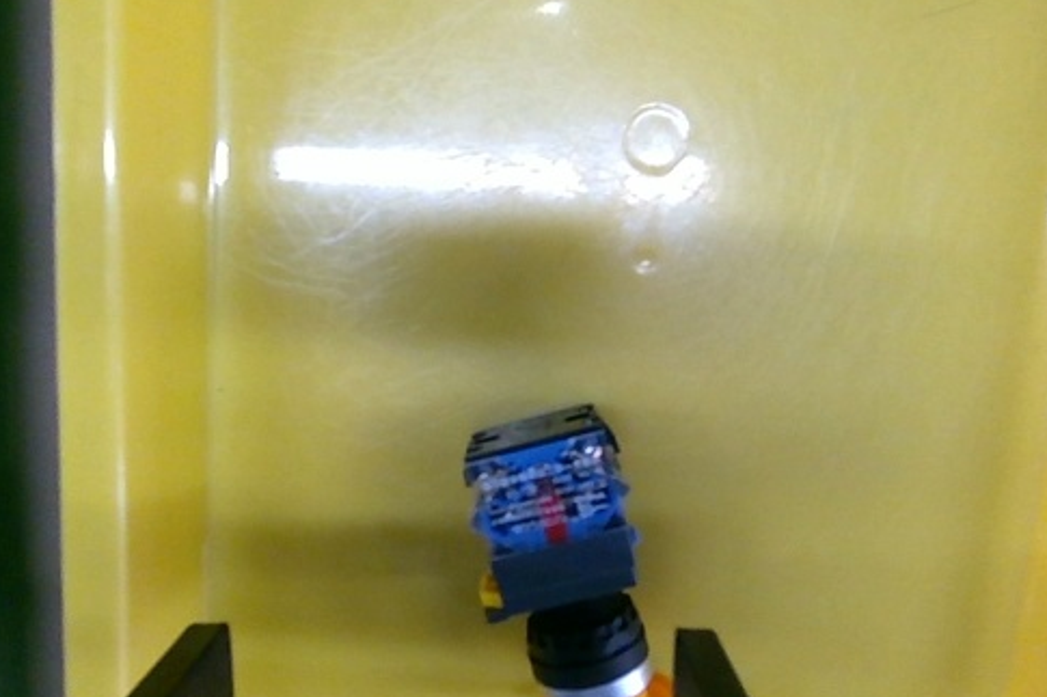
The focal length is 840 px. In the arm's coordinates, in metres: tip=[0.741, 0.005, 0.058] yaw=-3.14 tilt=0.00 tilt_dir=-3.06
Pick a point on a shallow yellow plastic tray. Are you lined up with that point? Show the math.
Shallow yellow plastic tray: pixel (771, 145)
Where the gripper would land: (471, 552)
Error right in the picture ~ 0.075 m
Error up in the picture ~ 0.105 m
Picture right, in the arm's axes = (cos(yaw), sin(yaw)) = (cos(-3.14), sin(-3.14)) = (-1.000, -0.002)
Picture up, in the arm's axes = (-sin(yaw), cos(yaw)) = (0.002, -1.000)
Move = error right * picture right + error up * picture up = 0.075 * (-1.000, -0.002) + 0.105 * (0.002, -1.000) = (-0.075, -0.105) m
Target = tip + move = (0.741, 0.005) + (-0.075, -0.105) = (0.666, -0.100) m
Distance to move = sqrt((-0.075)**2 + (-0.105)**2) = 0.129 m
Lined up (within 0.02 m)? 0.129 >= 0.02, so no
